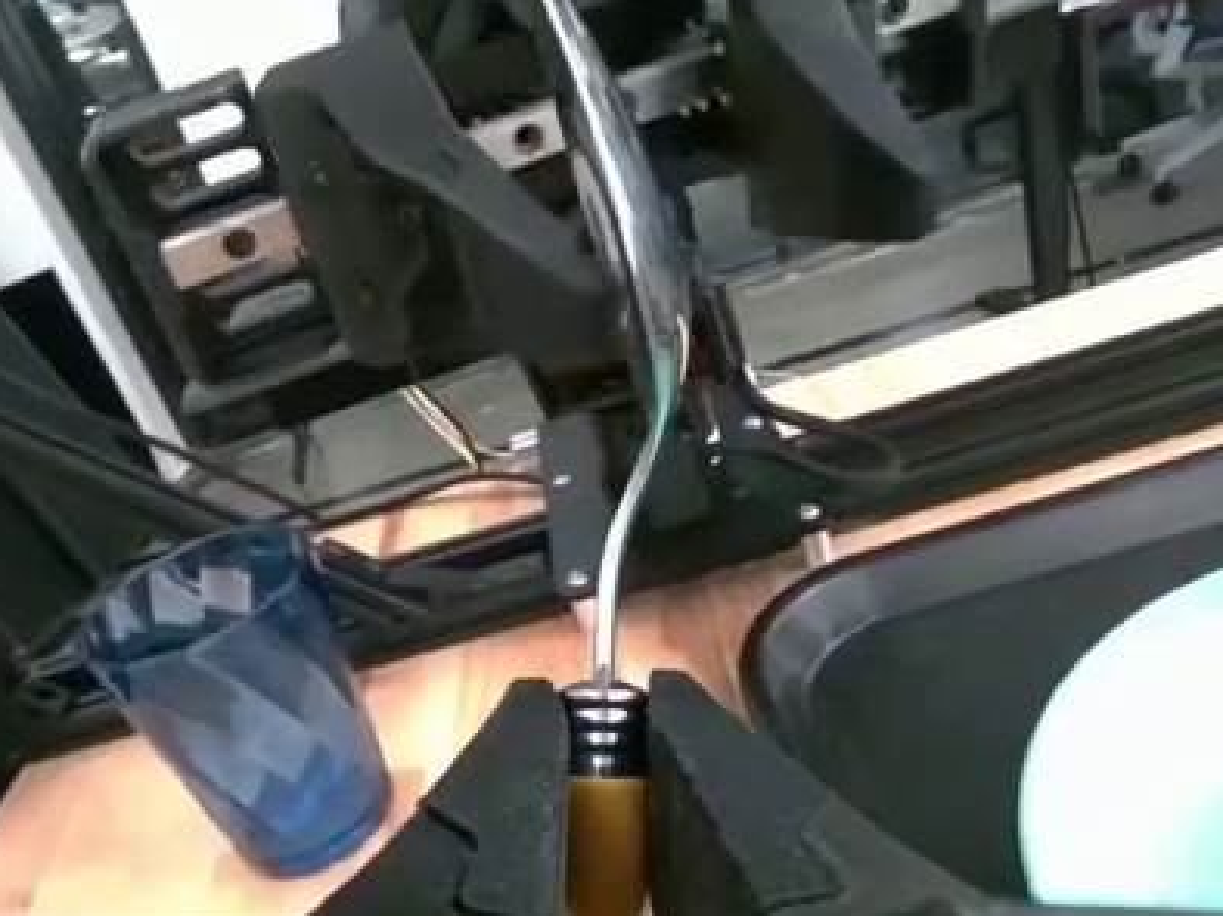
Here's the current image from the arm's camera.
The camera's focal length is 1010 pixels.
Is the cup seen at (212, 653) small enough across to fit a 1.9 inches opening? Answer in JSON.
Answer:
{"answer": false}
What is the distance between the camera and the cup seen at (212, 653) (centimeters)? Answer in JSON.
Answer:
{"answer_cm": 32.5}
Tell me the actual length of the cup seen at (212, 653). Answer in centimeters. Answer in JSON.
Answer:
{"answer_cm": 13.1}
